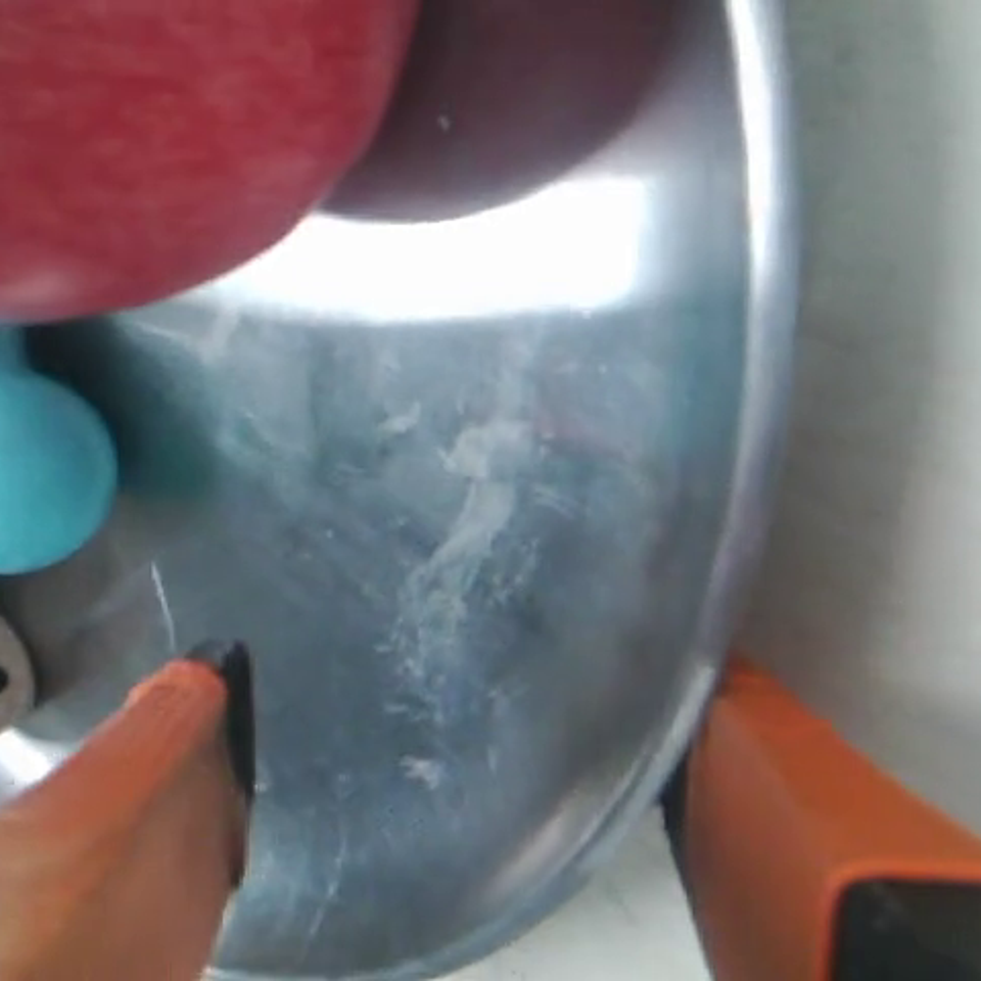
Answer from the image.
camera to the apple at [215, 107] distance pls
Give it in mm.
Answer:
81
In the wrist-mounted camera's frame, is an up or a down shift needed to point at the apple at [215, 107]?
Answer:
up
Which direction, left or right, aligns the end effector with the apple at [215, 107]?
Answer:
left
